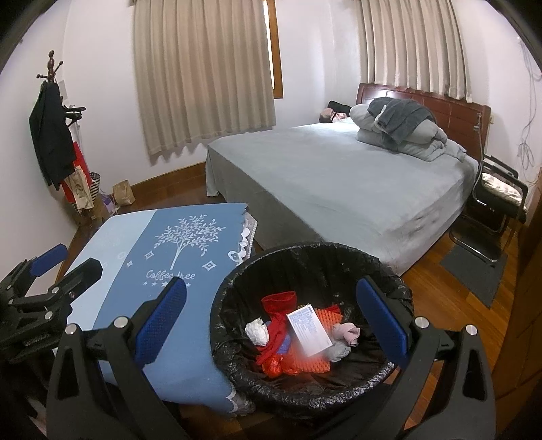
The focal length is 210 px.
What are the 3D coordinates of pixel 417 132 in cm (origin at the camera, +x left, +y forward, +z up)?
(-95.4, 102.5, 59.6)

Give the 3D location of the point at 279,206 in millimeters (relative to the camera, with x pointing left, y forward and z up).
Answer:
(-31, 806, 62)

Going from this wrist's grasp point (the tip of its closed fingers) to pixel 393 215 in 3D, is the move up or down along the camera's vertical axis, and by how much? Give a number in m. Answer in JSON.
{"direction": "up", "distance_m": 0.062}

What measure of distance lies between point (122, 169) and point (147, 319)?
8.027 ft

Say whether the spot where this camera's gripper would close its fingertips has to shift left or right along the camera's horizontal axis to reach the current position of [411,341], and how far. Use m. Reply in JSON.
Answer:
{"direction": "right", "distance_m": 0.055}

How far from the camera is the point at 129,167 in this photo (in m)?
1.852

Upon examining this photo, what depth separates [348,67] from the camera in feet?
7.135

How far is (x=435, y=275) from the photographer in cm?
86.8

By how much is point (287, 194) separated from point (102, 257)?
699 mm

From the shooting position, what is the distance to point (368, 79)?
77.27 inches

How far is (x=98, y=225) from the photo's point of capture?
1.405 m

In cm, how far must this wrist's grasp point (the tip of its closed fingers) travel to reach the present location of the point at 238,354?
20.6

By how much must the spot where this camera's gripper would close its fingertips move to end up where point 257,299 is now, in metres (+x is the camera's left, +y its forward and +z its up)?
(0.031, 0.284, -0.123)

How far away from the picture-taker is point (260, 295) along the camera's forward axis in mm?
418

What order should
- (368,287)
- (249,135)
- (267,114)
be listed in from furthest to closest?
(267,114) → (249,135) → (368,287)

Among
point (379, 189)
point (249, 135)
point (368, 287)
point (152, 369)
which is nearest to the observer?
point (368, 287)

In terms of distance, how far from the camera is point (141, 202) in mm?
1969

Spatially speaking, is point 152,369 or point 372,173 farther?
point 372,173

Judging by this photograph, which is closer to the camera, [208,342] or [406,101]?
[208,342]

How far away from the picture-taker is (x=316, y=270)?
0.440 metres

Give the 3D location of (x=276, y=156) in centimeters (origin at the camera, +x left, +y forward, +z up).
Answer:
(-2.9, 116.7, 38.6)

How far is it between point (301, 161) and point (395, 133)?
0.699m

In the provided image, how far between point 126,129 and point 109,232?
1756 mm

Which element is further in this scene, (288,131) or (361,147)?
(288,131)

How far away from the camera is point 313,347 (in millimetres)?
341

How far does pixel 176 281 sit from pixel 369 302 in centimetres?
10.5

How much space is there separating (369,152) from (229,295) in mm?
1256
